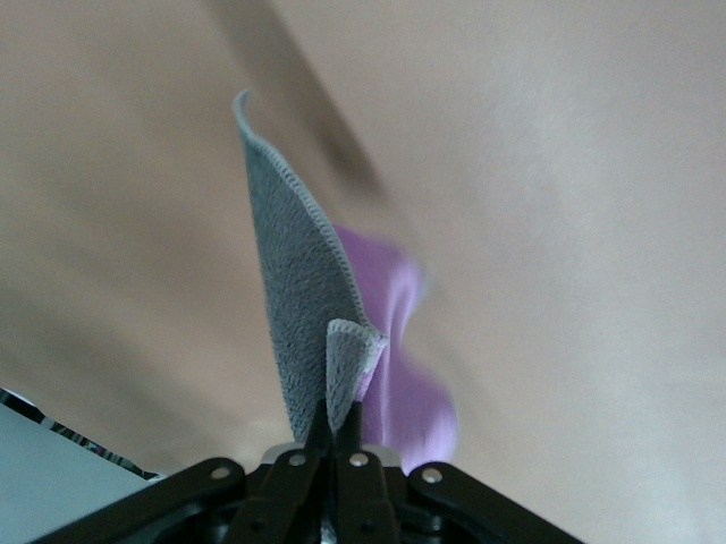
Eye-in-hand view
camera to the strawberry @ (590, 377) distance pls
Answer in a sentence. I can't find the strawberry in this picture.
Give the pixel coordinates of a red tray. The camera can't see the red tray from here.
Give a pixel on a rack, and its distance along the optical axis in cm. There isn't a rack in this view.
Estimate depth: the towel @ (302, 306). Tell me briefly. Roughly 16.7 centimeters.
